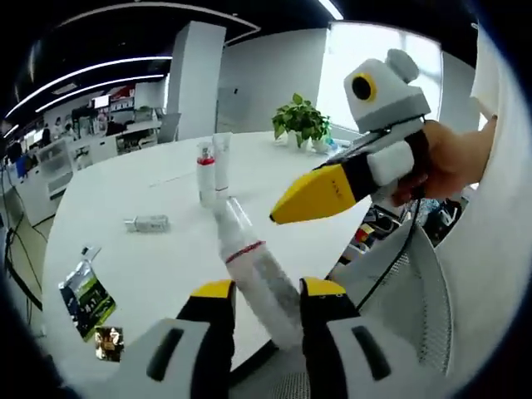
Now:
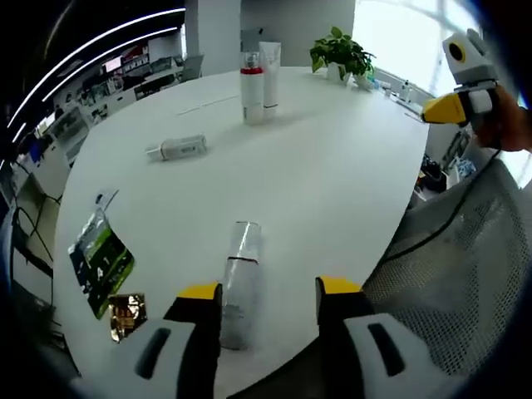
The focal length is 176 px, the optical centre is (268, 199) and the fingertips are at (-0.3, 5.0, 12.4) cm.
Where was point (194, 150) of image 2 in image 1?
[159, 227]
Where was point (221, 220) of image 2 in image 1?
[177, 284]
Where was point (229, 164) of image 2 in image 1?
[185, 241]
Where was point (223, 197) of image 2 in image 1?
[178, 268]
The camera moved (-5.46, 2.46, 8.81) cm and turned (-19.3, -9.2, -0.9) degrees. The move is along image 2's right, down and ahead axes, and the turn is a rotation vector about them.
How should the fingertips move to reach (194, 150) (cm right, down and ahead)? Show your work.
Same point in image 1: (159, 227)
Lens distortion: too large to triangulate
Depth ≈ 28.2 cm
Right of the camera ≈ -13.2 cm
Down from the camera ≈ -8.8 cm
From the fingertips = (right, down, depth) − fingertips = (-13.2, -8.8, 28.2) − (-0.3, 5.0, 12.4) = (-12.9, -13.8, 15.8) cm
Between the fingers? no
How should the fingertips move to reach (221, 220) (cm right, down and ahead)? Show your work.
Same point in image 1: (177, 284)
Lens distortion: too large to triangulate
Depth ≈ 20.4 cm
Right of the camera ≈ -5.7 cm
Down from the camera ≈ 2.5 cm
From the fingertips = (right, down, depth) − fingertips = (-5.7, 2.5, 20.4) − (-0.3, 5.0, 12.4) = (-5.4, -2.5, 8.0) cm
Between the fingers? no
